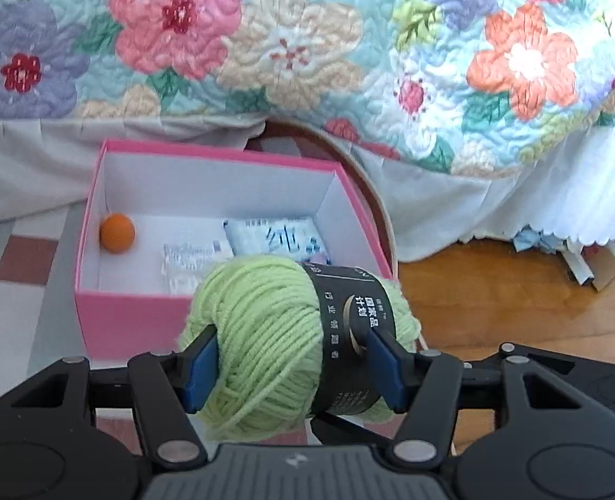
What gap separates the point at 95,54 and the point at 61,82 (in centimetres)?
4.9

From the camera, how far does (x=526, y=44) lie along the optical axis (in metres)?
0.42

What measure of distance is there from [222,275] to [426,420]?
0.10 metres

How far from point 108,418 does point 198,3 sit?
16.67 inches

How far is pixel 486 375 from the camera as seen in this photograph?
3.64 inches

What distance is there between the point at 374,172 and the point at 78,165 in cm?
37.0

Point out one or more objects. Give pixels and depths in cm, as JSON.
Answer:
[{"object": "flowered quilt", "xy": [291, 16], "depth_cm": 35.3}, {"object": "open pink box", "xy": [129, 323], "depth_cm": 29.9}, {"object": "striped rug", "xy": [5, 318], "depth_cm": 31.6}, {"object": "orange ball", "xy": [116, 233], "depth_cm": 40.6}]

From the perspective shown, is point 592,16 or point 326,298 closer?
point 326,298

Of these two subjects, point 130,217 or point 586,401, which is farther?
point 130,217

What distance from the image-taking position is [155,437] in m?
0.06

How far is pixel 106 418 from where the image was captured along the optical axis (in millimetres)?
299

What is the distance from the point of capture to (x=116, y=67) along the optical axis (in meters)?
0.39

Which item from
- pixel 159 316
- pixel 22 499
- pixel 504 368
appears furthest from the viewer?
pixel 159 316

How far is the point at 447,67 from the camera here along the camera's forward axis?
42.0cm

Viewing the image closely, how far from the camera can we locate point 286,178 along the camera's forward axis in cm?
48.7

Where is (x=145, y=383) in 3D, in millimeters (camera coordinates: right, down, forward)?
(-36, 31, 83)

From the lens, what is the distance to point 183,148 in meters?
0.42

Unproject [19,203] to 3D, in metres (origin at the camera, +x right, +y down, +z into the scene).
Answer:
(-0.338, -0.053, 0.383)
